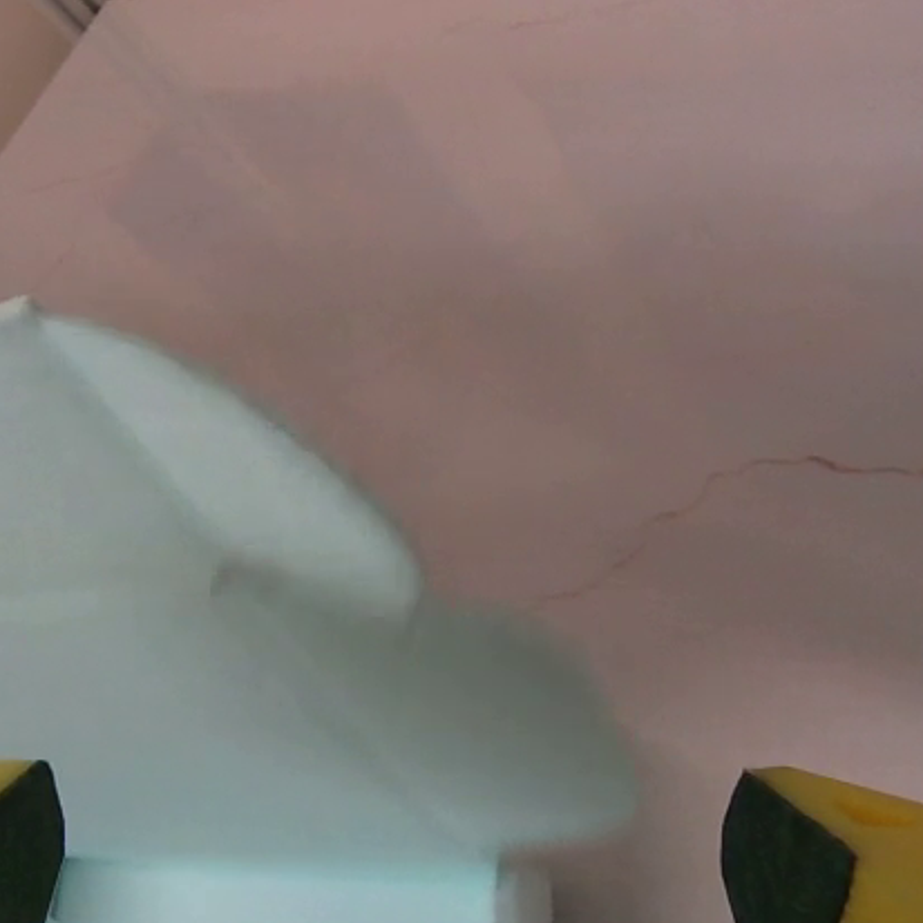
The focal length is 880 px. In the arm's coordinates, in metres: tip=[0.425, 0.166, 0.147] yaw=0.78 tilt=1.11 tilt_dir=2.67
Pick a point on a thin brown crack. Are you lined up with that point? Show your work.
Thin brown crack: at (823, 463)
Where the gripper would land if it went straight down: (709, 918)
Offset right in the image ≈ 0.047 m
Offset up in the image ≈ 0.101 m
Image right, in the arm's axes = (cos(yaw), sin(yaw)) = (cos(0.78), sin(0.78)) = (0.711, 0.703)
Image up, in the arm's axes = (-sin(yaw), cos(yaw)) = (-0.703, 0.711)
Move = offset right × image right + offset up × image up = 0.047 × (0.711, 0.703) + 0.101 × (-0.703, 0.711) = (-0.038, 0.105) m
New position = tip + move = (0.425, 0.166) + (-0.038, 0.105) = (0.387, 0.271) m
Distance to move = √((-0.038)² + 0.105²) = 0.112 m
Lined up (within 0.02 m)? 0.112 ≥ 0.02, so no
